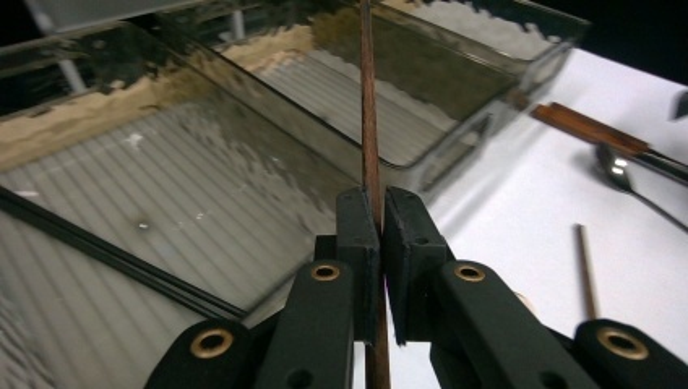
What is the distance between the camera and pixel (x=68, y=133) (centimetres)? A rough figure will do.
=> Approximately 28 cm.
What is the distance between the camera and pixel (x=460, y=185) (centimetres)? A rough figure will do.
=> Approximately 29 cm.
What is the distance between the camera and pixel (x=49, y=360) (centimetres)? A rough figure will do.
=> Approximately 18 cm.
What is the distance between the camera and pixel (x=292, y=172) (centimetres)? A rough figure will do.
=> Approximately 22 cm.
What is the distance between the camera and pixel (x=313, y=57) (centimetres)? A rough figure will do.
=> Approximately 41 cm.
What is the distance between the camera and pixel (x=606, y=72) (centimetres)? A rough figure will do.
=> Approximately 44 cm.
